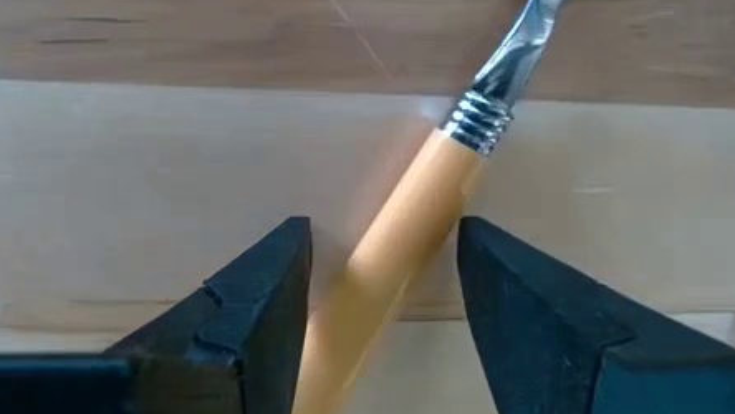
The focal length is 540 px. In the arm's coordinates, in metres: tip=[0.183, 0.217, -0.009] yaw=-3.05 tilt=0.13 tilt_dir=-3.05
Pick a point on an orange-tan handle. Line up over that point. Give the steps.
Orange-tan handle: pixel (419, 212)
Spot straight below the gripper: (392, 238)
Error right in the image: about 0.006 m
Error up in the image: about 0.006 m
Image right, in the arm's axes = (cos(yaw), sin(yaw)) = (cos(-3.05), sin(-3.05)) = (-0.996, -0.091)
Image up, in the arm's axes = (-sin(yaw), cos(yaw)) = (0.091, -0.996)
Move = error right * image right + error up * image up = 0.006 * (-0.996, -0.091) + 0.006 * (0.091, -0.996) = (-0.005, -0.007) m
Target = tip + move = (0.183, 0.217) + (-0.005, -0.007) = (0.178, 0.210) m
Length of the move = sqrt((-0.005)^2 + (-0.007)^2) = 0.009 m
Lined up already (within 0.02 m)? 0.009 < 0.02, so yes
